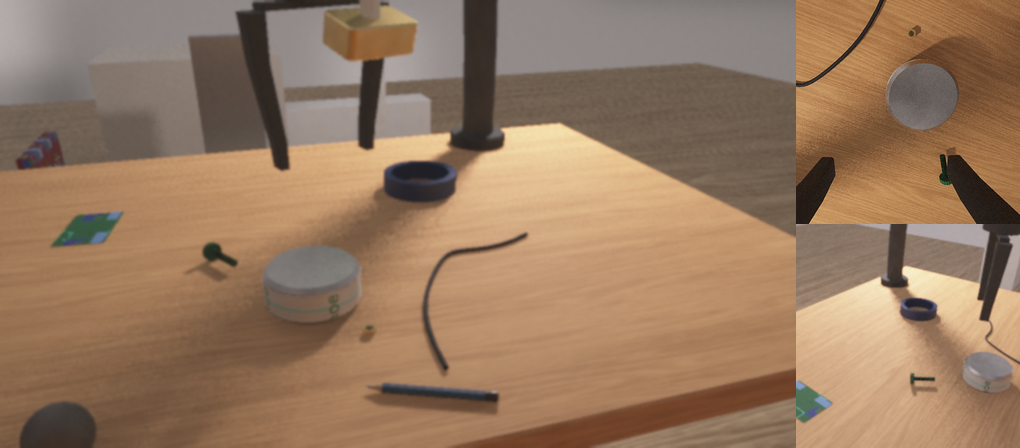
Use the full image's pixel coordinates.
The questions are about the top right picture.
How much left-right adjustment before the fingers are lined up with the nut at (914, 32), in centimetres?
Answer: 2.9 cm right
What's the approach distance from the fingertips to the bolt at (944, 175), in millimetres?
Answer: roughly 109 mm
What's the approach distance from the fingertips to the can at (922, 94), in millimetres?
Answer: roughly 83 mm
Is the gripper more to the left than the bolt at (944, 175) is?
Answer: yep
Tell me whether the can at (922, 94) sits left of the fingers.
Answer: nope
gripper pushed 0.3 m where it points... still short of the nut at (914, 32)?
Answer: nope
